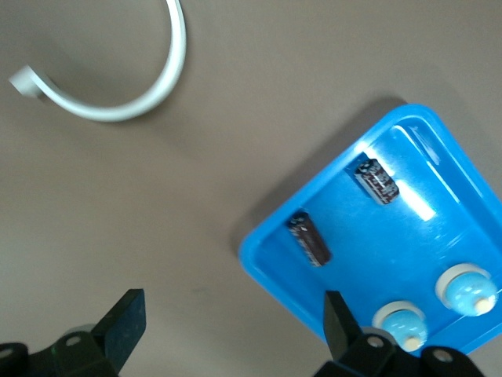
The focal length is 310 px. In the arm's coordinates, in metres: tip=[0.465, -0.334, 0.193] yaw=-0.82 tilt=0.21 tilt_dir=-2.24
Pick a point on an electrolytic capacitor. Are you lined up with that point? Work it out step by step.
Electrolytic capacitor: pixel (300, 224)
Spot straight below the gripper: (238, 194)
Gap right in the picture ≈ 0.068 m
Gap up in the picture ≈ -0.025 m
Picture right, in the arm's axes = (cos(yaw), sin(yaw)) = (cos(-0.82), sin(-0.82)) = (0.682, -0.731)
Picture up, in the arm's axes = (-sin(yaw), cos(yaw)) = (0.731, 0.682)
Move = gap right × picture right + gap up × picture up = 0.068 × (0.682, -0.731) + (-0.025) × (0.731, 0.682) = (0.028, -0.067) m
New position = tip + move = (0.465, -0.334) + (0.028, -0.067) = (0.493, -0.401) m
Distance to move = √(0.028² + (-0.067)²) = 0.073 m
Lined up (within 0.02 m)? 0.073 ≥ 0.02, so no
